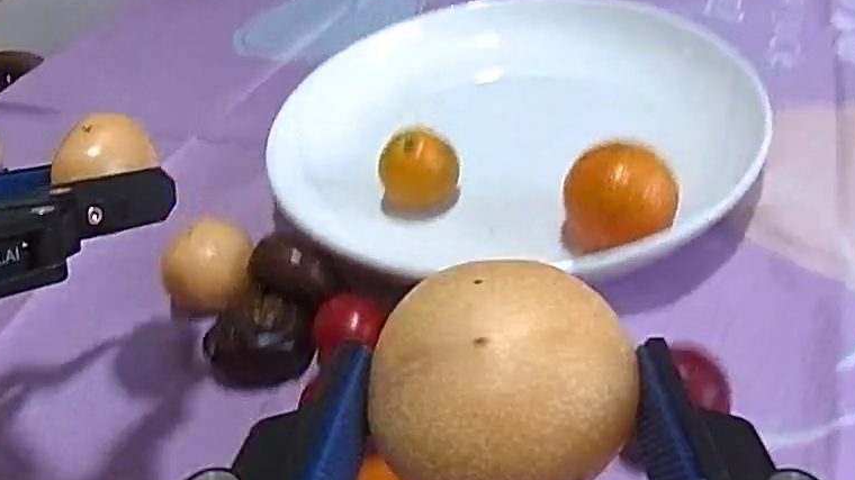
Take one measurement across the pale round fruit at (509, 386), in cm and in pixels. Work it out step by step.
Physical size ≈ 4.5 cm
Opposite edges: (370, 386), (638, 386)
Size in the image = 638 - 370 = 268 px
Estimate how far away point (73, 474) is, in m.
0.230
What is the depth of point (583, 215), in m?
0.283
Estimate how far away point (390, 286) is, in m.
0.296
